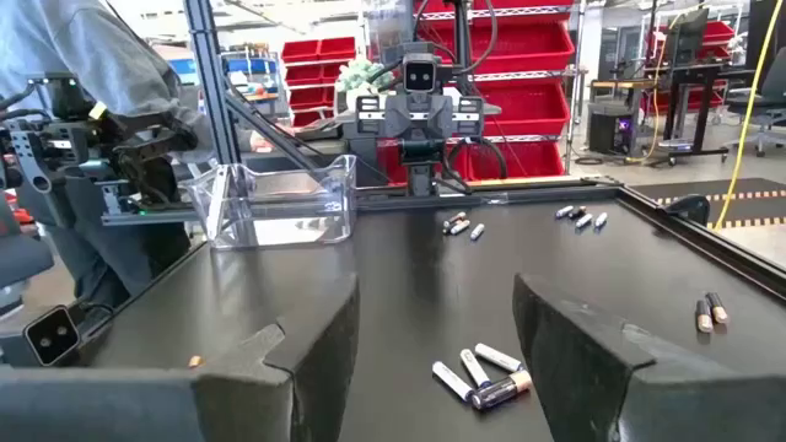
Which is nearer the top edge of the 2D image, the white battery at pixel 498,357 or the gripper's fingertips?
The gripper's fingertips.
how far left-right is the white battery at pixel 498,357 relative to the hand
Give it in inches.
Right 2.9in.
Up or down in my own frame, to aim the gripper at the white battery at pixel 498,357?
Down.
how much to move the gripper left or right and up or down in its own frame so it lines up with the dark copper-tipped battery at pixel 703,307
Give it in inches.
Right 11.5in and down 6.4in.
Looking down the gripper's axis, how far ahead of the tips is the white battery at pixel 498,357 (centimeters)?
18.2cm.
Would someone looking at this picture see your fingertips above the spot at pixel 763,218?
No.
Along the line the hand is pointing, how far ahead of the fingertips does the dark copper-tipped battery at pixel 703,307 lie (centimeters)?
24.5cm.
